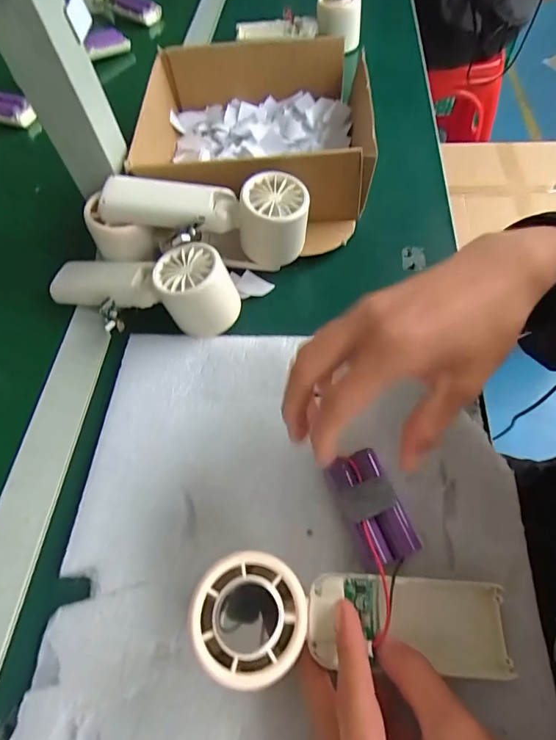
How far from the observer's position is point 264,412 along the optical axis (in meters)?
0.31

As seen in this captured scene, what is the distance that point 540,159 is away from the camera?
100.8cm

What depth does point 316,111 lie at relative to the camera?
0.46m

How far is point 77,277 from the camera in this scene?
14.49 inches

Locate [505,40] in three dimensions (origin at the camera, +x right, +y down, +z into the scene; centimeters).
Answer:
(56.9, -82.4, 102.0)

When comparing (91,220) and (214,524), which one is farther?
(91,220)

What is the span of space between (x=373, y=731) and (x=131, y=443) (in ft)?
0.71

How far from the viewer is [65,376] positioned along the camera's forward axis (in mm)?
333

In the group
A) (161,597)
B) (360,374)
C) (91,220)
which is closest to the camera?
(360,374)

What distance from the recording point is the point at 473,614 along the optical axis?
0.23 m

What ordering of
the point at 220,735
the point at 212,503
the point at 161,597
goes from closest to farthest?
1. the point at 220,735
2. the point at 161,597
3. the point at 212,503

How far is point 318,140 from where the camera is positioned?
441mm

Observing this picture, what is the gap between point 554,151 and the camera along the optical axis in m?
1.01

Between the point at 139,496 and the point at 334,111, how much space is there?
425mm

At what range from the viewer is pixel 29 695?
0.24 meters

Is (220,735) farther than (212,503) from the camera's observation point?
No

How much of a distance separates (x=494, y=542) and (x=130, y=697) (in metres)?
0.22

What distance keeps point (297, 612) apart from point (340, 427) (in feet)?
0.30

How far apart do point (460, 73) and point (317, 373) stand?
50.26 inches

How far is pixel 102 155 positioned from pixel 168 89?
206 mm

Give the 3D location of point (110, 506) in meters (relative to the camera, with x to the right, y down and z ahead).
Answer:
(-0.110, 0.090, 0.285)

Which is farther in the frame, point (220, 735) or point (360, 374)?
point (220, 735)

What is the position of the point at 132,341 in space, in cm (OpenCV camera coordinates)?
(-11.6, -2.3, 34.3)
